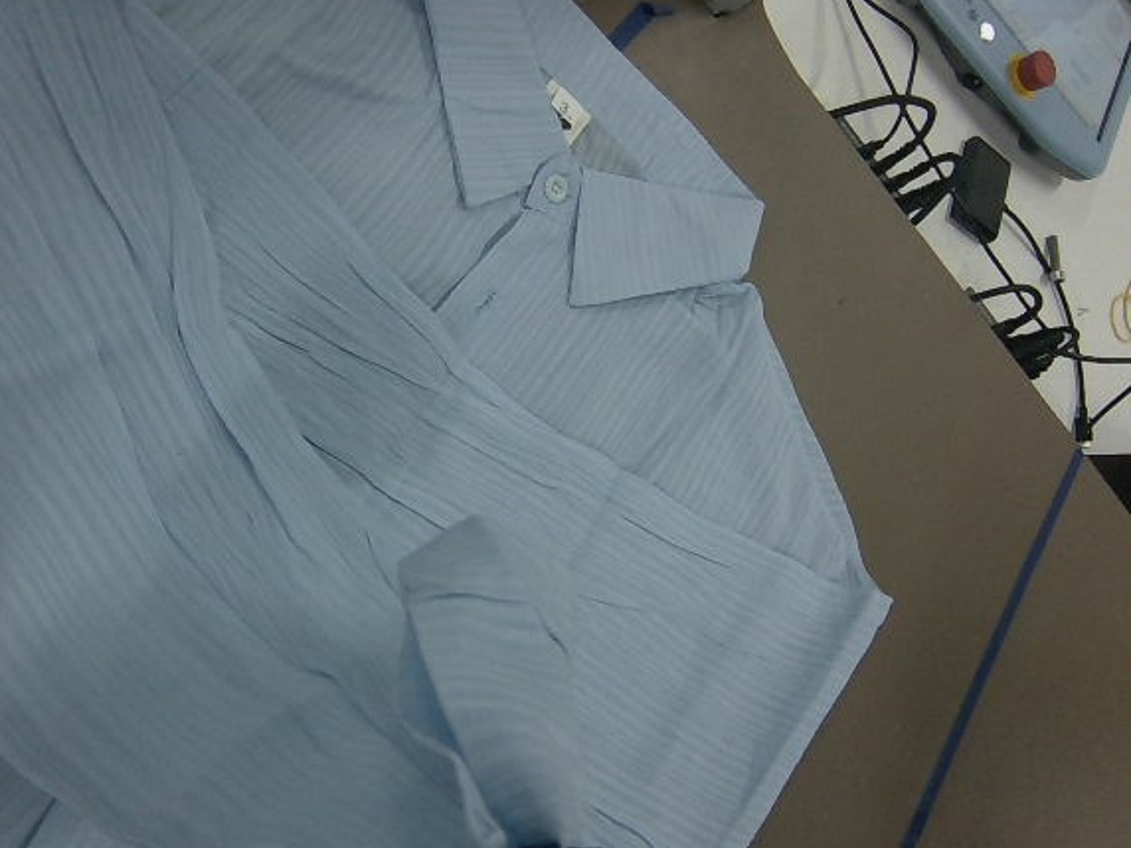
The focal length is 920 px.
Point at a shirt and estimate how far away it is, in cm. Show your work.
Position in the image: (275, 592)
Edge pixels: (10, 758), (400, 281)
Apparent span = sqrt((400 - 10)^2 + (758 - 281)^2) = 616 px
Physical span: about 21.3 cm
Distance from the camera = focal length * physical span / apparent span = 920 * 21.3 / 616 = 31.8 cm
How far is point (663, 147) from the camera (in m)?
0.446
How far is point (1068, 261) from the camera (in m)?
0.716
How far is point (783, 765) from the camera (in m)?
0.438
